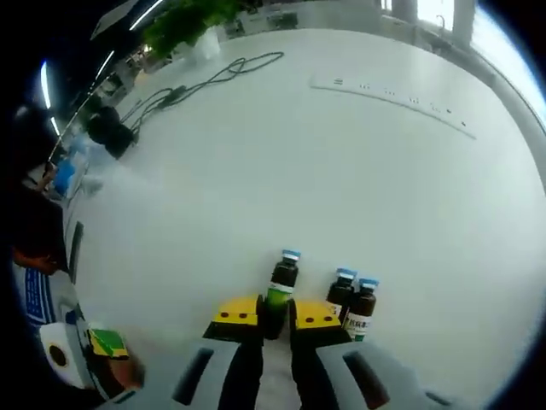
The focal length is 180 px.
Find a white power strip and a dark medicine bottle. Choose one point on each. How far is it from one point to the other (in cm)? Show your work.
White power strip: pixel (351, 85), depth ≈ 21.3 cm
Dark medicine bottle: pixel (285, 273), depth ≈ 10.7 cm
Offset in the image plane ≈ 25.1 cm
Depth offset = 21.3 − 10.7 = 10.6 cm
Total distance = √(offset in the image plane² + depth offset²) = √(25.1² + 10.6²) = 27.2 cm
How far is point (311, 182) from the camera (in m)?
0.160
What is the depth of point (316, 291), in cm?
12.3
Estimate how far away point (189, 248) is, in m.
0.157
